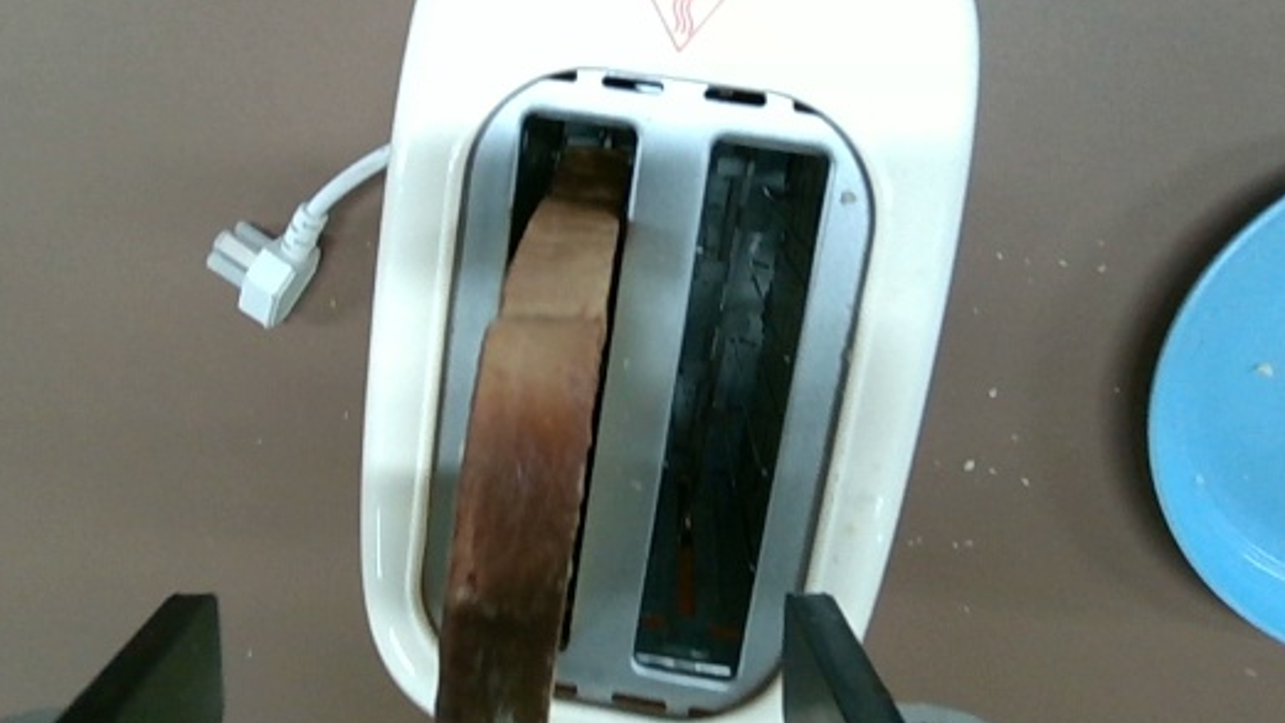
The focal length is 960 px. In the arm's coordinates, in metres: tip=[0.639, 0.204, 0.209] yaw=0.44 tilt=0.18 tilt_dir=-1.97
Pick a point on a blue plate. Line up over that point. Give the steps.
Blue plate: at (1251, 376)
Going straight down, the gripper lands at: (506, 614)
Gap right in the picture ≈ 0.233 m
Gap up in the picture ≈ -0.026 m (measured in the arm's xy plane; from this camera angle, the point appears above the landing spot)
Picture right, in the arm's axes = (cos(yaw), sin(yaw)) = (cos(0.44), sin(0.44)) = (0.905, 0.426)
Picture up, in the arm's axes = (-sin(yaw), cos(yaw)) = (-0.426, 0.905)
Move = gap right · picture right + gap up · picture up = 0.233 · (0.905, 0.426) + (-0.026) · (-0.426, 0.905) = (0.222, 0.076) m
Goal = tip + move = (0.639, 0.204) + (0.222, 0.076) = (0.861, 0.280) m
Distance to move = √(0.222² + 0.076²) = 0.235 m
Already lined up (within 0.02 m)? 0.235 ≥ 0.02, so no
